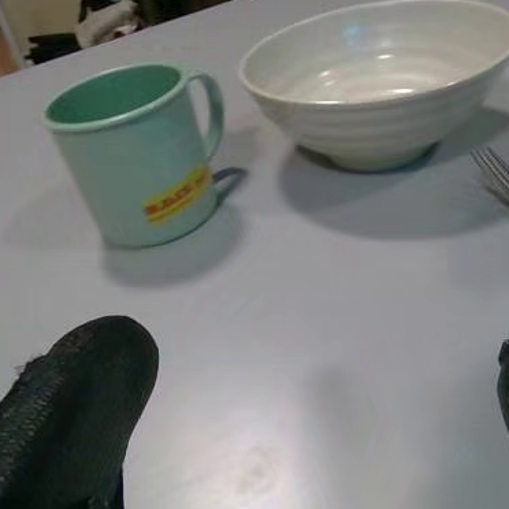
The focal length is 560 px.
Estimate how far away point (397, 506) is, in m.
0.187
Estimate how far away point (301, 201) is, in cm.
32.8
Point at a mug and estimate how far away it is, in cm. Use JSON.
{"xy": [137, 152], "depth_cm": 27.9}
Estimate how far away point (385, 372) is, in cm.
22.7
